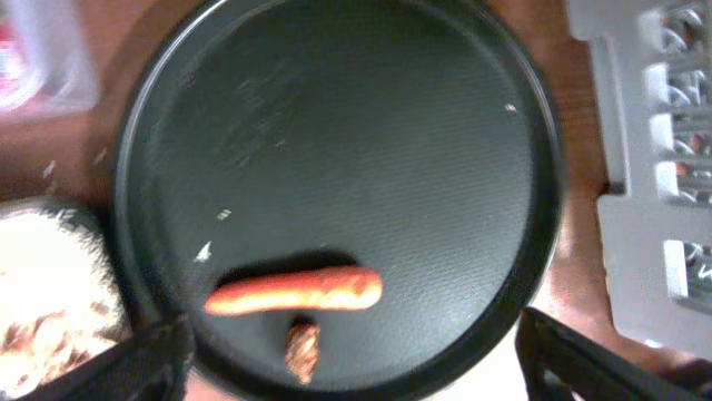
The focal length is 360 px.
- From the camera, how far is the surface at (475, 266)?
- 33.1 cm
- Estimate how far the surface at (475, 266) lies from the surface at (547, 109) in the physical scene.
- 15.3 cm
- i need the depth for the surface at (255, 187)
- 27.1 cm
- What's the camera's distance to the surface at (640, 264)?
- 34.1 cm
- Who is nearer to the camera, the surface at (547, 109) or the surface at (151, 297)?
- The surface at (151, 297)
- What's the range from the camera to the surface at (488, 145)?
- 32.0 cm
